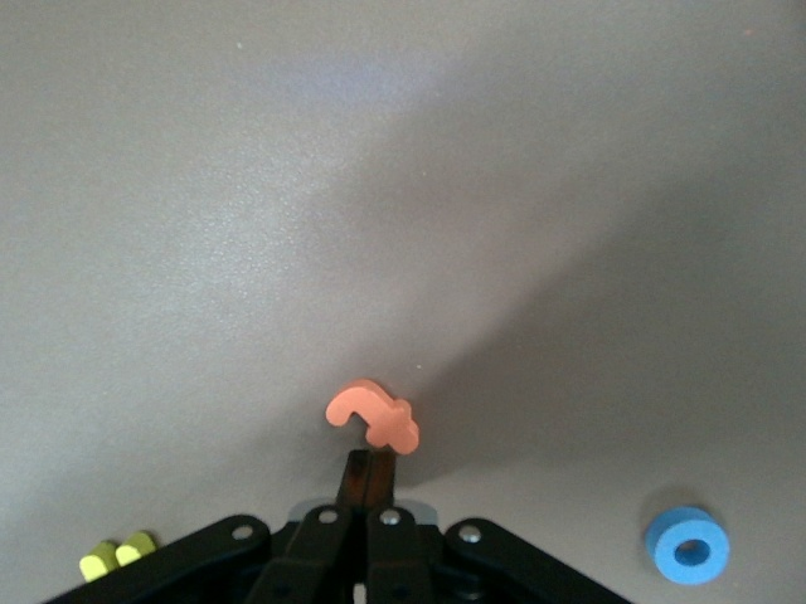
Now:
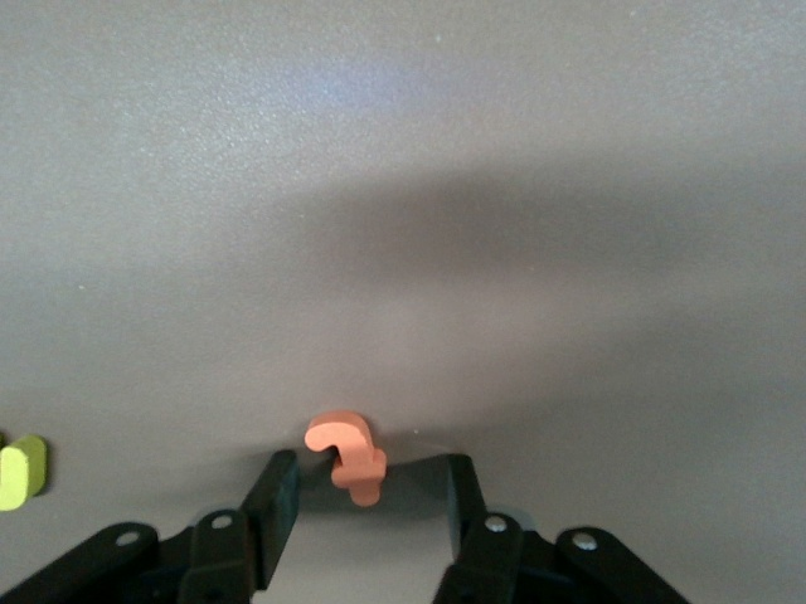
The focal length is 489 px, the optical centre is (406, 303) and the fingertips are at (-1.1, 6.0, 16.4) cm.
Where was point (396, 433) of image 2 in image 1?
[407, 379]
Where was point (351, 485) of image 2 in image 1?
[387, 438]
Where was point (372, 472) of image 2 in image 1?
[401, 420]
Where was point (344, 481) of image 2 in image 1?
[378, 438]
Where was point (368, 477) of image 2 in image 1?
[400, 427]
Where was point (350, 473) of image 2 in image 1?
[379, 429]
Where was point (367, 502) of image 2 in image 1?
[409, 449]
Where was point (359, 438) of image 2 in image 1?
[374, 397]
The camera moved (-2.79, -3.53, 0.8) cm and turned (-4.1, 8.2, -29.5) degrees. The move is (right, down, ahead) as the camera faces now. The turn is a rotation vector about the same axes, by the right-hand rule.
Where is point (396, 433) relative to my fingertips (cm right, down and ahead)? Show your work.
Same point in image 1: (407, 379)
Lens distortion: small
Corrected for the turn = (407, 379) rotated by (4.1, -8.2, 29.5) degrees = (311, 319)
Disparity in y = 319 - 433 = -114 px
Pixels from centre = 319 - 303 = 16 px
Depth = (focal length * move down - pixels from centre * move ahead) / disparity = (489 * (-3.53) - 16 * 0.8) / (-114) = (-1726.17 - 12.8) / (-114) = -1738.97 / (-114) = 15.3 cm
Right of the camera = (x - centre x) * depth / focal length = (396 - 406) * 15.3 / 489 = -0.3 cm
Down from the camera = (y - centre y) * depth / focal length = (433 - 303) * 15.3 / 489 = 4.1 cm
From the fingertips = (right, down, depth) - fingertips = (-0.3, 4.1, 15.3) - (-1.1, 6.0, 16.4) = (0.8, -1.9, -1.1) cm
Between the fingers? no
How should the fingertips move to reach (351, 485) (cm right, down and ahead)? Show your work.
Same point in image 1: (387, 438)
Lens distortion: small
Corrected for the turn = (387, 438) rotated by (4.1, -8.2, 29.5) degrees = (264, 361)
Disparity in y = 361 - 485 = -124 px
Pixels from centre = 361 - 303 = 58 px
Depth = (focal length * move down - pixels from centre * move ahead) / disparity = (489 * (-3.53) - 58 * 0.8) / (-124) = (-1726.17 - 46.4) / (-124) = -1772.57 / (-124) = 14.3 cm
Right of the camera = (x - centre x) * depth / focal length = (351 - 406) * 14.3 / 489 = -1.6 cm
Down from the camera = (y - centre y) * depth / focal length = (485 - 303) * 14.3 / 489 = 5.3 cm
From the fingertips = (right, down, depth) - fingertips = (-1.6, 5.3, 14.3) - (-1.1, 6.0, 16.4) = (-0.5, -0.7, -2.1) cm
Between the fingers? yes
